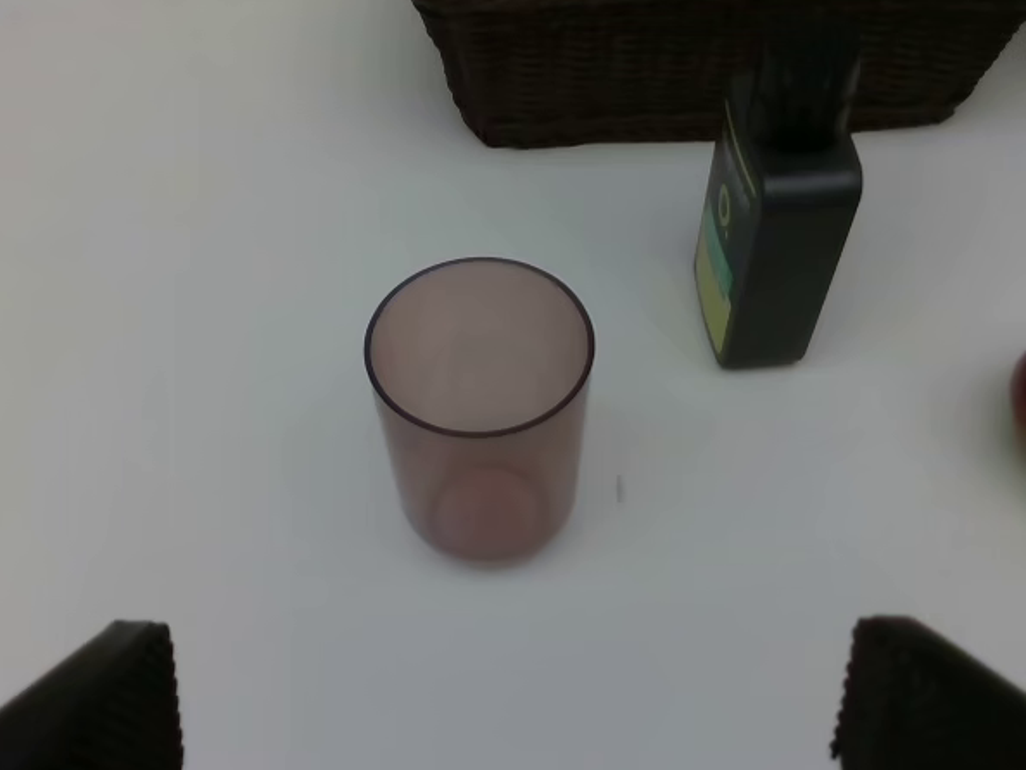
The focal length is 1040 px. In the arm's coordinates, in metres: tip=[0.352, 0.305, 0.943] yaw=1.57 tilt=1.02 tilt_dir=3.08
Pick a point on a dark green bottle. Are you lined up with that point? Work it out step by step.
Dark green bottle: pixel (781, 237)
Where the gripper would land if lowered straight down: below the picture
Gap right in the picture ≈ 0.120 m
Gap up in the picture ≈ 0.214 m
Picture right, in the arm's axes = (cos(yaw), sin(yaw)) = (cos(1.57), sin(1.57)) = (0.001, 1.000)
Picture up, in the arm's axes = (-sin(yaw), cos(yaw)) = (-1.000, 0.001)
Move = gap right · picture right + gap up · picture up = 0.120 · (0.001, 1.000) + 0.214 · (-1.000, 0.001) = (-0.214, 0.120) m
Target = tip + move = (0.352, 0.305) + (-0.214, 0.120) = (0.138, 0.425) m
Distance to move = √((-0.214)² + 0.120²) = 0.245 m
Lined up (within 0.02 m)? 0.245 ≥ 0.02, so no
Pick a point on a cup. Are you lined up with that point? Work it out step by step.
Cup: pixel (481, 411)
Where the gripper would land if lowered straight down: below the picture
Gap right in the picture ≈ 0.018 m
Gap up in the picture ≈ 0.164 m
Picture right, in the arm's axes = (cos(yaw), sin(yaw)) = (cos(1.57), sin(1.57)) = (0.001, 1.000)
Picture up, in the arm's axes = (-sin(yaw), cos(yaw)) = (-1.000, 0.001)
Move = gap right · picture right + gap up · picture up = 0.018 · (0.001, 1.000) + 0.164 · (-1.000, 0.001) = (-0.164, 0.018) m
Target = tip + move = (0.352, 0.305) + (-0.164, 0.018) = (0.188, 0.323) m
Distance to move = √((-0.164)² + 0.018²) = 0.165 m
Lined up (within 0.02 m)? 0.165 ≥ 0.02, so no
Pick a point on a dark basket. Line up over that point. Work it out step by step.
Dark basket: pixel (698, 64)
Where the gripper would land if lowered straight down: below the picture
Gap right in the picture ≈ 0.117 m
Gap up in the picture ≈ 0.354 m
Picture right, in the arm's axes = (cos(yaw), sin(yaw)) = (cos(1.57), sin(1.57)) = (0.001, 1.000)
Picture up, in the arm's axes = (-sin(yaw), cos(yaw)) = (-1.000, 0.001)
Move = gap right · picture right + gap up · picture up = 0.117 · (0.001, 1.000) + 0.354 · (-1.000, 0.001) = (-0.354, 0.117) m
Target = tip + move = (0.352, 0.305) + (-0.354, 0.117) = (-0.002, 0.422) m
Distance to move = √((-0.354)² + 0.117²) = 0.373 m
Lined up to begin with (within 0.02 m)? 0.373 ≥ 0.02, so no
